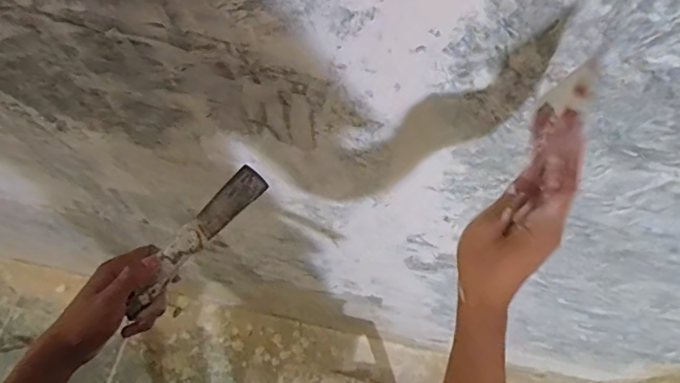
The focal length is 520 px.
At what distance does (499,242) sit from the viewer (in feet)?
1.410

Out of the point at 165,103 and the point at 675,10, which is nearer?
the point at 675,10

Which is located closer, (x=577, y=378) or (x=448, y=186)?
(x=448, y=186)

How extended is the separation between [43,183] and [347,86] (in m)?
0.850

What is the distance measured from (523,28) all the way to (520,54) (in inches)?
1.22

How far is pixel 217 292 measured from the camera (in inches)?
66.63

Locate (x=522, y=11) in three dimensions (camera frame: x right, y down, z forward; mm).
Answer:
(145, -143, 411)

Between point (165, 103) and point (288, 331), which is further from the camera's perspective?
point (288, 331)

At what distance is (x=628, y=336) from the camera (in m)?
1.055

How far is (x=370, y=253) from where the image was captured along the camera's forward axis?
961 millimetres

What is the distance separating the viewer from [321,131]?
629 millimetres

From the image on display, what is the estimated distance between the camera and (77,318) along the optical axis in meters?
0.497

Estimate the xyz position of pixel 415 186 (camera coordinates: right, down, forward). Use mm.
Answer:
(103, -7, 704)

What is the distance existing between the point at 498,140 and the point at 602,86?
0.128 m

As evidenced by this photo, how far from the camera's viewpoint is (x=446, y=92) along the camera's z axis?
1.689ft

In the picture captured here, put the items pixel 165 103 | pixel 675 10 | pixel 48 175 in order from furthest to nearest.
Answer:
pixel 48 175 > pixel 165 103 > pixel 675 10

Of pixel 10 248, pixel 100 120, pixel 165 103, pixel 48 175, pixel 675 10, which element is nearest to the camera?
pixel 675 10

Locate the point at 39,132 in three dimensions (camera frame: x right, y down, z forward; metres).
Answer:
(-0.492, -0.096, 0.849)

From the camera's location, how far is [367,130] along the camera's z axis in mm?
605

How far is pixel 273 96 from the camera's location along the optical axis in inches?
23.55

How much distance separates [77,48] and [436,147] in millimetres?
434

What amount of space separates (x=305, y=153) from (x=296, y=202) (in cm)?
16.5

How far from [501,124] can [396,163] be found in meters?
0.161
